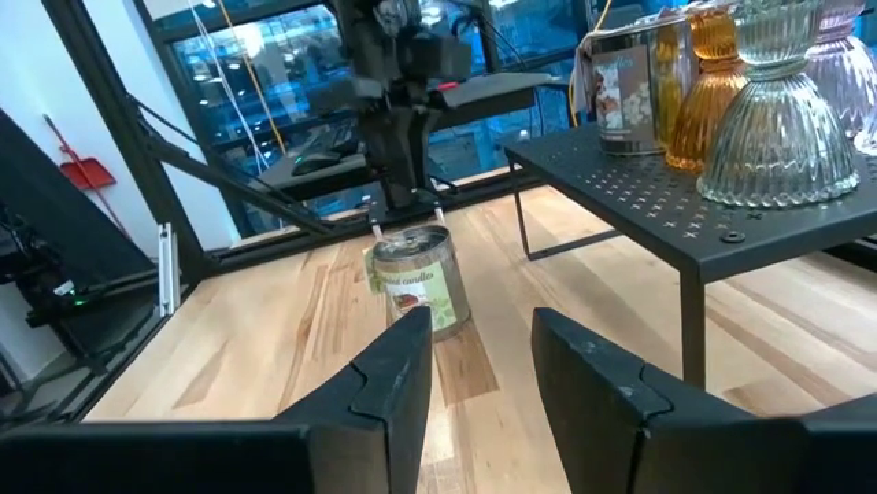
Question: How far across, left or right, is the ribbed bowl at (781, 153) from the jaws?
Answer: 14.4 cm to the right.

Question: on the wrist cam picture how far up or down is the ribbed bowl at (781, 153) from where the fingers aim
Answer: 2.6 cm up.

